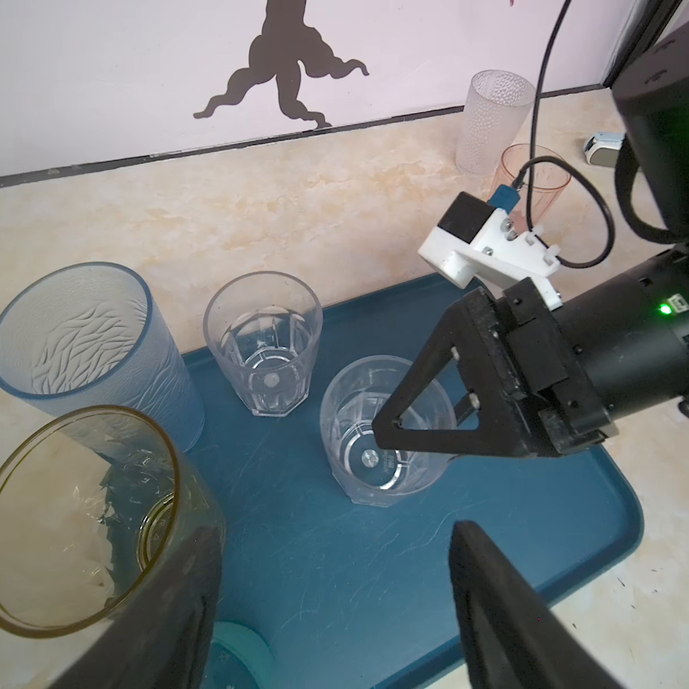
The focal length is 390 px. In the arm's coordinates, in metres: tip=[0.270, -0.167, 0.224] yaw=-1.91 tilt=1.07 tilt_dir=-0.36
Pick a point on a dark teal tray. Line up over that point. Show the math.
Dark teal tray: pixel (335, 570)
Spot straight below the gripper: (318, 590)
Error right in the image: about 0.012 m
Error up in the image: about 0.012 m
Image right, in the arm's axes = (cos(yaw), sin(yaw)) = (cos(-1.91), sin(-1.91)) = (-0.333, -0.943)
Image up, in the arm's axes = (-sin(yaw), cos(yaw)) = (0.943, -0.333)
Move = error right * image right + error up * image up = 0.012 * (-0.333, -0.943) + 0.012 * (0.943, -0.333) = (0.007, -0.015) m
Target = tip + move = (0.270, -0.167) + (0.007, -0.015) = (0.277, -0.182) m
Distance to move = sqrt(0.007^2 + (-0.015)^2) = 0.017 m
Already lined up (within 0.02 m)? 0.017 < 0.02, so yes
